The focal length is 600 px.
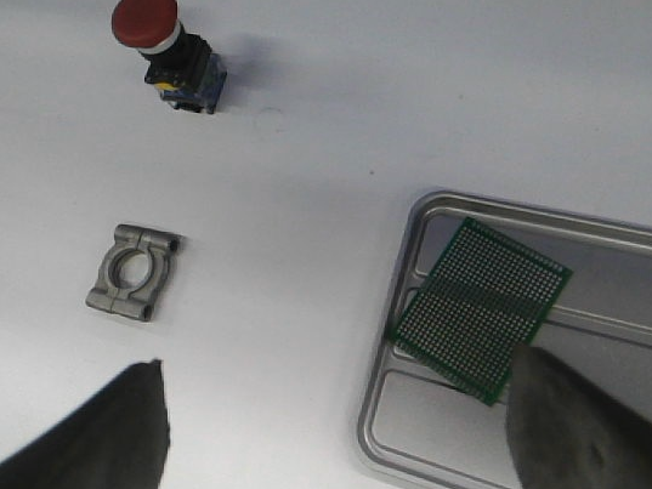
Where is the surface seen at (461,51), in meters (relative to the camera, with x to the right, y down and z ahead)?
(0.082, -0.117, 0.363)

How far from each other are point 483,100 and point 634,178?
92 millimetres

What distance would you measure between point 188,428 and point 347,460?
0.087 m

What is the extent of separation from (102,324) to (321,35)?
0.226m

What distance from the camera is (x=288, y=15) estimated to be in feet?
1.313

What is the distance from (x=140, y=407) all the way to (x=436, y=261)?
9.30 inches

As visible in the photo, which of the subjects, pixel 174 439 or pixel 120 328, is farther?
pixel 120 328

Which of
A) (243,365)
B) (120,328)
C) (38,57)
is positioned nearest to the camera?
(243,365)

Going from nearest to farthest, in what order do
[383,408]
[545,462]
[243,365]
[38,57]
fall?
[545,462]
[383,408]
[243,365]
[38,57]

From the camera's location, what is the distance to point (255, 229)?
1.158 ft

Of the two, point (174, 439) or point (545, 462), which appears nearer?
point (545, 462)

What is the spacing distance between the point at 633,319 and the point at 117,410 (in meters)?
0.267

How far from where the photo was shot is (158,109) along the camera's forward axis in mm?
398

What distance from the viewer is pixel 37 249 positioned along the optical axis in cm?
38.2

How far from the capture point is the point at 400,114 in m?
0.358

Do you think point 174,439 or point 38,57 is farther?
point 38,57

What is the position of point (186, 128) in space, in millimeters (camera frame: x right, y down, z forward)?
(-91, -76, 388)

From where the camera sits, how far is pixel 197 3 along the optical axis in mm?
422

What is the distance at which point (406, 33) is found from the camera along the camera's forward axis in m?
0.376

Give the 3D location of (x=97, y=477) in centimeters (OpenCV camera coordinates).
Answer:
(-3.3, 3.3, 8.7)

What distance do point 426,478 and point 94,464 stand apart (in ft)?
0.760

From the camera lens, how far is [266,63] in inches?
15.40

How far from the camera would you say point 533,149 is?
33.2 centimetres
